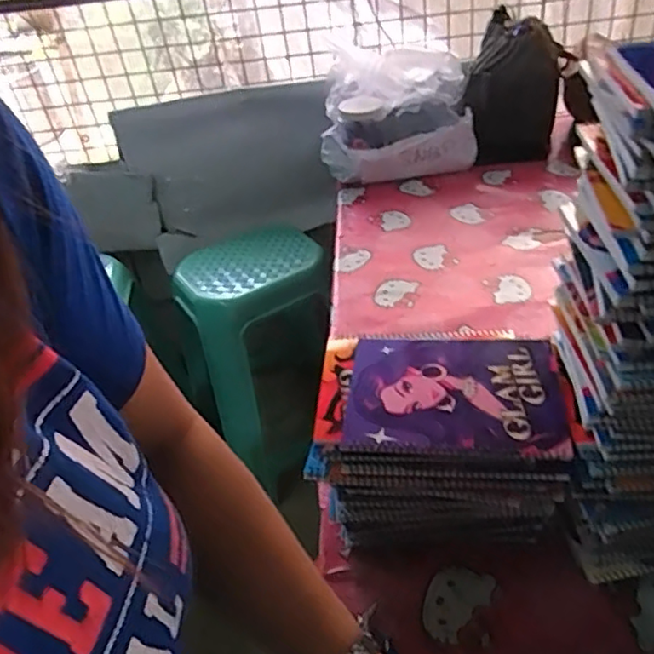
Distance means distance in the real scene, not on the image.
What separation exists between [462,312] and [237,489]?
0.58m

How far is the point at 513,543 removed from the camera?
60.3 cm

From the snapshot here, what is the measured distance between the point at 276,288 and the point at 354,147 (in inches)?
13.52

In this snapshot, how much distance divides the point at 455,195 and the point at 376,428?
794 mm

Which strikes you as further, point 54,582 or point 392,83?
point 392,83

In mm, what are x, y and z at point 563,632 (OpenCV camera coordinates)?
(218, 281, 553)

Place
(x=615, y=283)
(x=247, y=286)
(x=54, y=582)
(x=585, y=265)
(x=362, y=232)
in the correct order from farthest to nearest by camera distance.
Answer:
(x=247, y=286) > (x=362, y=232) > (x=585, y=265) > (x=615, y=283) > (x=54, y=582)

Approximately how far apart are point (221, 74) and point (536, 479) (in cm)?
125.9

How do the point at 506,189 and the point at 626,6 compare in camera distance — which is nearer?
the point at 506,189

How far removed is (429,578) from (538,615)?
0.11 metres

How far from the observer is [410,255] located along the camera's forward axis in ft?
3.50

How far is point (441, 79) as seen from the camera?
1.29 m

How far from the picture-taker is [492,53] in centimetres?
127.7

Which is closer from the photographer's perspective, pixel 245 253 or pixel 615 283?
pixel 615 283

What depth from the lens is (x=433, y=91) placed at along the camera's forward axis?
4.341 ft

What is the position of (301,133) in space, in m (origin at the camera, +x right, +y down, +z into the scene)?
(-0.059, -0.461, 1.426)

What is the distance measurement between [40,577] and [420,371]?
421 millimetres

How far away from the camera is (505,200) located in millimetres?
1175

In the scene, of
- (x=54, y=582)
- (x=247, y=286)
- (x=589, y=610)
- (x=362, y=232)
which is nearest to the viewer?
(x=54, y=582)

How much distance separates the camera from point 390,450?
53.3 centimetres

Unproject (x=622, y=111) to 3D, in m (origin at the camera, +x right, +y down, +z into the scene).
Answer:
(0.185, -0.135, 0.364)

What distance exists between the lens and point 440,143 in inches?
50.19

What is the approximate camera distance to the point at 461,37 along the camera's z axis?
1396 mm
